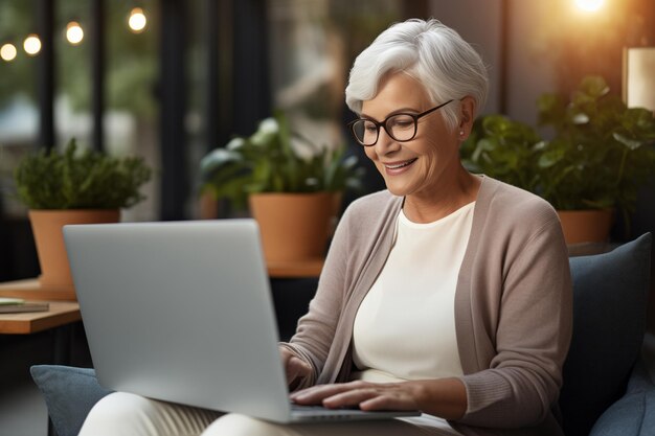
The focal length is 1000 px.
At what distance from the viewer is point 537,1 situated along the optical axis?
12.1ft

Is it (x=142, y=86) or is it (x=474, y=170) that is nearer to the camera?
(x=474, y=170)

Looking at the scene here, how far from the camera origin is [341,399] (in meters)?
1.63

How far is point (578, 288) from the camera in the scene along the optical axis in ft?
7.29

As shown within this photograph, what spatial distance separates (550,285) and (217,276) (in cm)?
67

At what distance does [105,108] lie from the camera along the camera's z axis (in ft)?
16.4

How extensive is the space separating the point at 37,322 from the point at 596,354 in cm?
124

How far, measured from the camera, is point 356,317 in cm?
205

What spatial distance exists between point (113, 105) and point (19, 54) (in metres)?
1.15

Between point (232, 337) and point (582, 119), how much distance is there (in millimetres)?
1726

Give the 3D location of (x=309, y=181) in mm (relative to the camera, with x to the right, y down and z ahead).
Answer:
(-66, -132, 3611)

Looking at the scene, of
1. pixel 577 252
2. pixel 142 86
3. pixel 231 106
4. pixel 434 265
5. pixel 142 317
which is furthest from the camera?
pixel 231 106

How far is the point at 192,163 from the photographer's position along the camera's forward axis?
21.3 feet

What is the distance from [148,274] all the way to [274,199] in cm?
202

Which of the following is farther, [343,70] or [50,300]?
[343,70]

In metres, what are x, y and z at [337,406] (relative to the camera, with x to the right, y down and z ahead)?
(0.02, 0.31, 1.63)

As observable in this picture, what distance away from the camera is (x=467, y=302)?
1896 mm

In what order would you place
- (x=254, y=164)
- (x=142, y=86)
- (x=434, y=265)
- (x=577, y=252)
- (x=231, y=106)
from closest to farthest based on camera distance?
1. (x=434, y=265)
2. (x=577, y=252)
3. (x=254, y=164)
4. (x=142, y=86)
5. (x=231, y=106)

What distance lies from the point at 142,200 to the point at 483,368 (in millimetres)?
1452

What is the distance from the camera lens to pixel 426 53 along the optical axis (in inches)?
76.4

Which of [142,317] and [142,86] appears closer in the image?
[142,317]

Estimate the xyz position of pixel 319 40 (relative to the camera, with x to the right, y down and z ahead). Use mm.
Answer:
(-61, -1389, 7844)

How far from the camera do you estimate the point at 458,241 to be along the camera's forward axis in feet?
6.57
